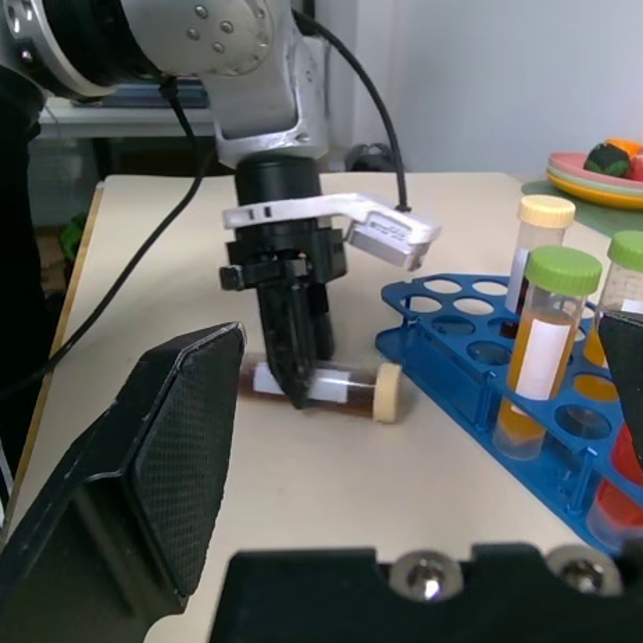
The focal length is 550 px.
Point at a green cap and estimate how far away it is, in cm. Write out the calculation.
Position in the image: (568, 271)
Edge pixels: (527, 261), (599, 279)
Apparent size = √((599 − 527)² + (279 − 261)²) = 74 px
Actual size ≈ 3.5 cm
Depth = focal length × actual size ÷ apparent size = 550 × 3.5 ÷ 74 = 26.0 cm
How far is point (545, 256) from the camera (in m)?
0.273
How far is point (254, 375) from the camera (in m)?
0.333
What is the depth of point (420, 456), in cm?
31.5
